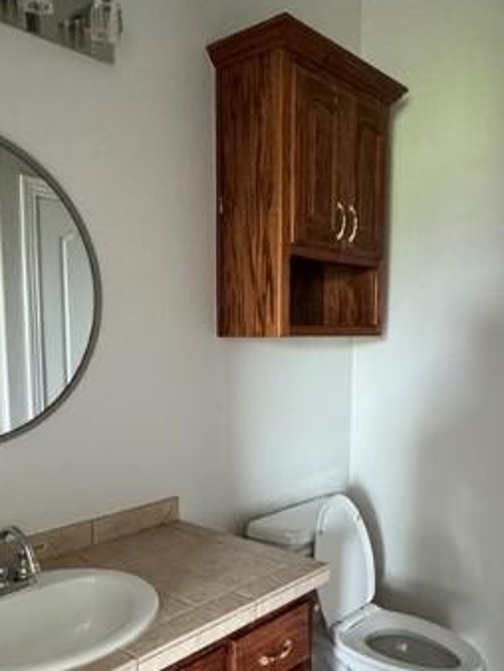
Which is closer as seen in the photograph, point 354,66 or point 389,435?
point 354,66

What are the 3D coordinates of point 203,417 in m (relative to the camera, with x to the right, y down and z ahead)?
(-0.15, 0.27, 1.84)

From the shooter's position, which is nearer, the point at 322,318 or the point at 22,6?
the point at 22,6

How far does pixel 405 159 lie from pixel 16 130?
4.84 feet

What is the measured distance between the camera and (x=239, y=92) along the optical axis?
1855 millimetres

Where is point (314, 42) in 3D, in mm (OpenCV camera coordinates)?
(170, -795, 1823)

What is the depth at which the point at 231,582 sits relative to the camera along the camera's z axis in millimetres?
1261

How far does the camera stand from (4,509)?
4.38 ft

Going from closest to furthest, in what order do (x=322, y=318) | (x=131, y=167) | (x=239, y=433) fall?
(x=131, y=167), (x=239, y=433), (x=322, y=318)

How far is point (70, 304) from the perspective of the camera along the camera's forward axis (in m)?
1.49

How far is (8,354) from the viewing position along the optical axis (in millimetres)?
1369

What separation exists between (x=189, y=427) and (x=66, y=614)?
2.29ft

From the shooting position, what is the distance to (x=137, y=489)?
1.64 metres

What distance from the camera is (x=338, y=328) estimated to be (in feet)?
6.88

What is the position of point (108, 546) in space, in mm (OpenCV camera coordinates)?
(-377, 560, 1490)

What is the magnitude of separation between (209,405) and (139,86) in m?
0.91

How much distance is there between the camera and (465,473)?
219 cm

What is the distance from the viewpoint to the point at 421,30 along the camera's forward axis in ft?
7.80

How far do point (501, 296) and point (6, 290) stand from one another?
1.61 m

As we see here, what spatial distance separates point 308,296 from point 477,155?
0.74 meters

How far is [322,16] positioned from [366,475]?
5.64 feet

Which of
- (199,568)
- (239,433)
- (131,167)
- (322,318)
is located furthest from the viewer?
(322,318)

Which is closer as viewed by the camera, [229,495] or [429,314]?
[229,495]
